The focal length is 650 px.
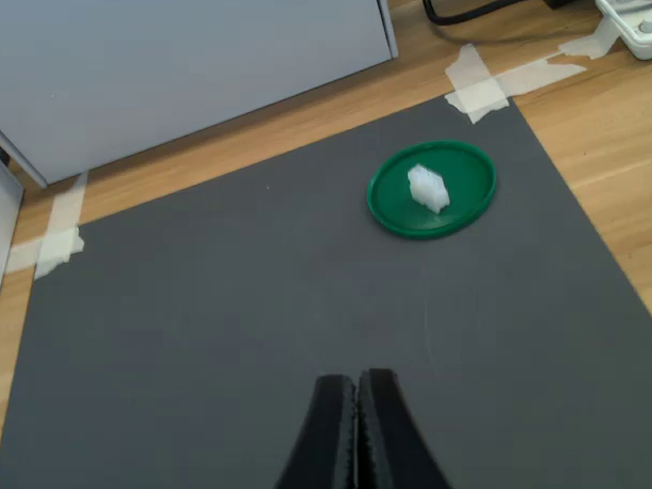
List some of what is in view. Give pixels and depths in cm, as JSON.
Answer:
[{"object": "white power strip", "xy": [640, 25], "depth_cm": 47.3}, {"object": "white terminal", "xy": [427, 188], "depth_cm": 43.0}, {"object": "dark grey mat", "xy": [197, 330], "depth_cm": 43.4}, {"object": "green lid", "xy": [470, 191], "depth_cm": 43.5}]

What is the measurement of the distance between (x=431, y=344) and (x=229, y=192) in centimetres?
22.2

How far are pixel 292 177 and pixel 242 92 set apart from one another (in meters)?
0.111

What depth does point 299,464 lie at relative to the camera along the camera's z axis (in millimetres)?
134

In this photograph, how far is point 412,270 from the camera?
411 mm

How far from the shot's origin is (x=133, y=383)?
0.422 meters

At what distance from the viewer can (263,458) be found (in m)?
0.359

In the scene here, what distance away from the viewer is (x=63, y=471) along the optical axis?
0.395 metres

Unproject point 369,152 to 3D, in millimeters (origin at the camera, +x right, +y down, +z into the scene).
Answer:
(34, -71, 496)

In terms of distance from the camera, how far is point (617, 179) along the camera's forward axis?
16.01 inches

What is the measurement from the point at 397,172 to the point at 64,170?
31.4 centimetres

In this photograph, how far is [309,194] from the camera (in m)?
0.485

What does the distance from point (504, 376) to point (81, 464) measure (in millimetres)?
254

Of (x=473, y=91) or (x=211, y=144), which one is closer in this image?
(x=473, y=91)

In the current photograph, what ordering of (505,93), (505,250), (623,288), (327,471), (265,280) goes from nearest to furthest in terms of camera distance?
(327,471) → (623,288) → (505,250) → (265,280) → (505,93)

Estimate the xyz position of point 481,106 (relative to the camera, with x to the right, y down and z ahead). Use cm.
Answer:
(11.7, -10.4, 49.0)

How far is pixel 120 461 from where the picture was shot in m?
0.387

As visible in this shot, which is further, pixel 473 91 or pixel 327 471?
pixel 473 91
